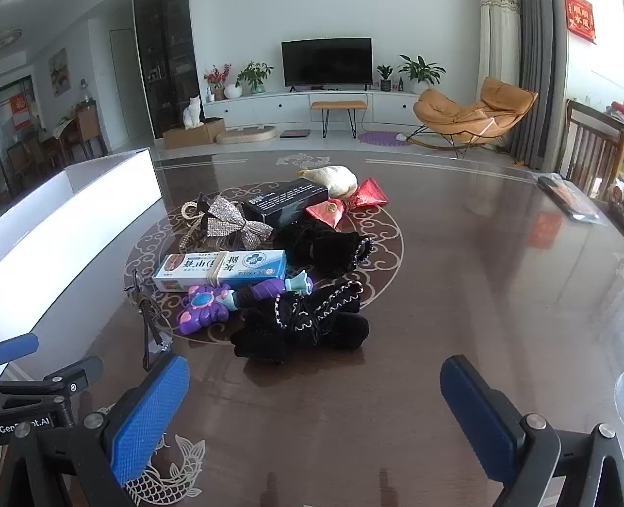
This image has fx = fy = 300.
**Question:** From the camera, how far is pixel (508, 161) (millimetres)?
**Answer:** ~2049 millimetres

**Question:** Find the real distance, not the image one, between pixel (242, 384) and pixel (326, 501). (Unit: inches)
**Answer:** ~4.3 inches

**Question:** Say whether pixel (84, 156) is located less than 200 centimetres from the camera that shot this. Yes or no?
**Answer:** no

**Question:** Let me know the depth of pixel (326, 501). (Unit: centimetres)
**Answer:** ~13.6 centimetres

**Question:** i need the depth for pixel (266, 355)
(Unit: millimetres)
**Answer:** ~208 millimetres

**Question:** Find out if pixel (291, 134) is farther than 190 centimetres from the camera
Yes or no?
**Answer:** yes

